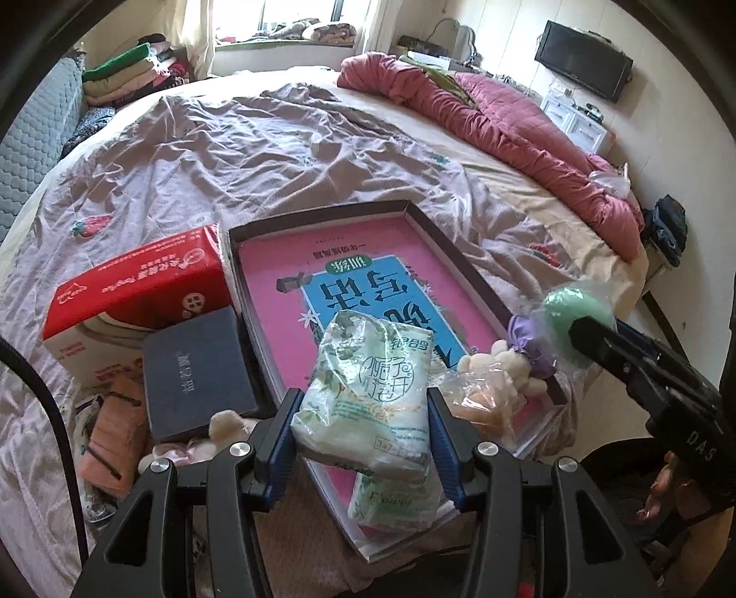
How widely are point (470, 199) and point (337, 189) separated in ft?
0.666

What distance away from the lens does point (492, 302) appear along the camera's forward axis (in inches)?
10.75

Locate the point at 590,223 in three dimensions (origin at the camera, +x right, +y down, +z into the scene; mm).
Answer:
(602, -262, 541)

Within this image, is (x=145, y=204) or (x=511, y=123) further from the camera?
(x=511, y=123)

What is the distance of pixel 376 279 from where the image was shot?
284mm

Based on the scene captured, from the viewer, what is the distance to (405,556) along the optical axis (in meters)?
0.161

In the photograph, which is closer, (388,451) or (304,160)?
(388,451)

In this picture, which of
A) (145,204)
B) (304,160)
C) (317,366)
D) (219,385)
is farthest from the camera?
(304,160)

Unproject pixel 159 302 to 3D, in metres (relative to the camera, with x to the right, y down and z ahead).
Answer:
(-0.138, -0.013, 0.153)

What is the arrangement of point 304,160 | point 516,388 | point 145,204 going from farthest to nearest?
point 304,160 → point 145,204 → point 516,388

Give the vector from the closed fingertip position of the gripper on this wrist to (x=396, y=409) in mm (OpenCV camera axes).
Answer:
(12, -1, -27)

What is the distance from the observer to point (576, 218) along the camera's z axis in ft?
1.793

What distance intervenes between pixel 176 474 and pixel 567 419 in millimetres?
369

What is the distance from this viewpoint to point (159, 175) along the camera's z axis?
1.088 feet

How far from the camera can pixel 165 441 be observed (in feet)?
0.417

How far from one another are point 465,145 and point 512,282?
59.6 cm

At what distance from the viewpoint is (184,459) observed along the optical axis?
4.78 inches

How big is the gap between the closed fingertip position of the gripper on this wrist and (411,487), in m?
0.072

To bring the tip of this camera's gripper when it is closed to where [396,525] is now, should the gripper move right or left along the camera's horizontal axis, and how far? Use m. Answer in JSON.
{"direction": "right", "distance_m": 0.019}

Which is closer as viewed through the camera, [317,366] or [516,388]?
[317,366]

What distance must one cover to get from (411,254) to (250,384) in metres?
0.233

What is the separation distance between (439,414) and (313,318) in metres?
0.168

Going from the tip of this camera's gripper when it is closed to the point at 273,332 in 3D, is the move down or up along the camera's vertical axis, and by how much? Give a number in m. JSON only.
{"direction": "up", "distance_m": 0.026}

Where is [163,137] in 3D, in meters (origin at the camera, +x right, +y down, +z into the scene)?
(-0.430, -0.394, 0.389)

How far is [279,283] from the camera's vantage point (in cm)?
25.7

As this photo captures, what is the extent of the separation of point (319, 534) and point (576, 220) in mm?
794

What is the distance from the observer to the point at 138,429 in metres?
0.151
